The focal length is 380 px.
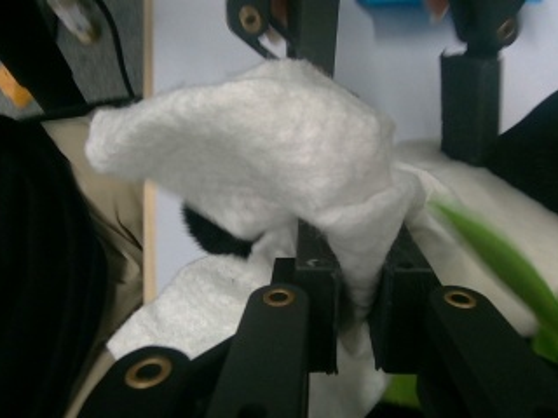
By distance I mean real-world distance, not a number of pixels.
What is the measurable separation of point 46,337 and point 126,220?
10.6cm

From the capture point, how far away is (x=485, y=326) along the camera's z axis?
0.197 feet

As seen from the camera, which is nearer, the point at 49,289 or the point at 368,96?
the point at 368,96

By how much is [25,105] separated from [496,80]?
1.262 meters

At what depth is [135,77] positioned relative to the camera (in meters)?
1.067

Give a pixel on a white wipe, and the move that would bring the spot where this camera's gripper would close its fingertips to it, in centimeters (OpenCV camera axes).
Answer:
(288, 148), offset (-1.6, -1.7, -4.3)

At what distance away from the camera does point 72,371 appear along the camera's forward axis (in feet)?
0.992

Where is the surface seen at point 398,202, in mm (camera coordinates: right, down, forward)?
(24, -1, 75)

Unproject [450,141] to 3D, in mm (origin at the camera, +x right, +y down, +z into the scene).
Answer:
(63, -25, 135)

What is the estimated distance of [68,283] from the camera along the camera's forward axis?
11.75 inches

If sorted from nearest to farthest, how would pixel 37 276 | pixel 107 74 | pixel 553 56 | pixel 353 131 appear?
pixel 353 131 < pixel 553 56 < pixel 37 276 < pixel 107 74

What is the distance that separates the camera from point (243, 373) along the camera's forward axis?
0.054 meters

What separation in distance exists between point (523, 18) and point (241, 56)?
19.5 cm

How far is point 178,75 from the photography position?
0.827 feet

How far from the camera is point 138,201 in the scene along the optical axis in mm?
340

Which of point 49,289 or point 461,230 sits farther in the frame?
point 49,289

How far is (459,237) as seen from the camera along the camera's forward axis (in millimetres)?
97

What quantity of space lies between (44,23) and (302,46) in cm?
45.8
